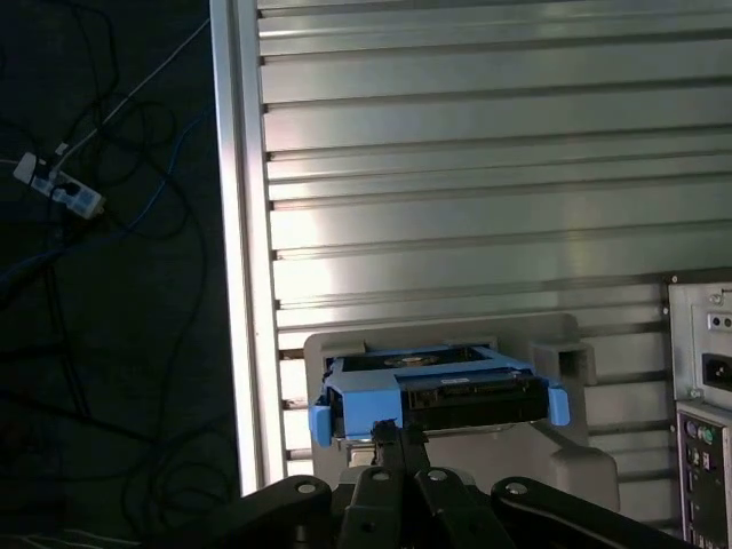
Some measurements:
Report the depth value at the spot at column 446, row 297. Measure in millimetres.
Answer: 361 millimetres
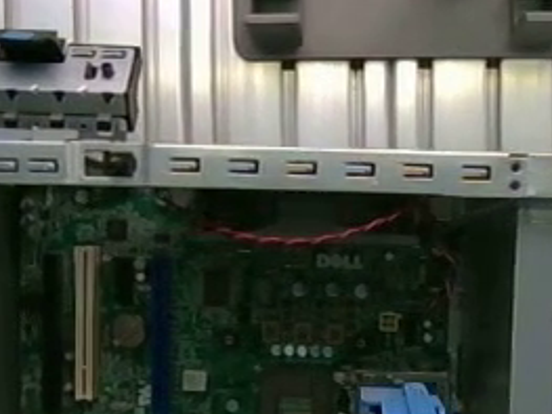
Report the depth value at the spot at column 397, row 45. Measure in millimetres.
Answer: 486 millimetres
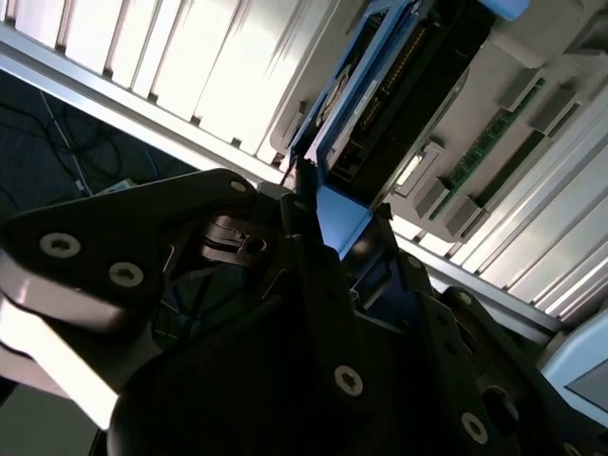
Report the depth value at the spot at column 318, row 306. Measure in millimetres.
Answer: 78 millimetres
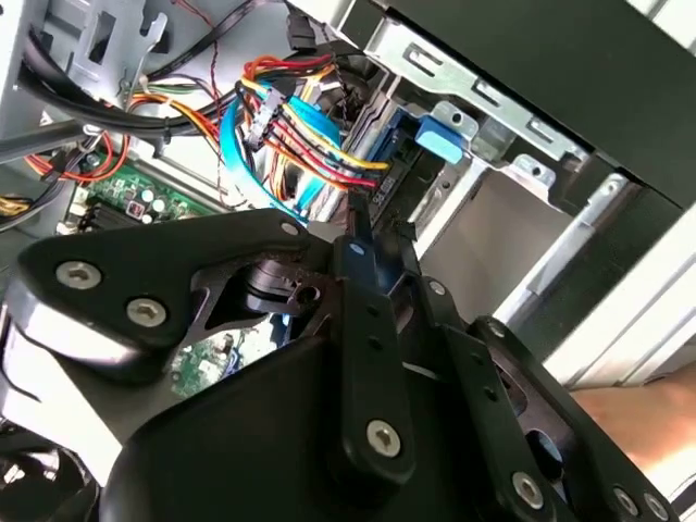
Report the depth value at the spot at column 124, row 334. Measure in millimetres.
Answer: 65 millimetres
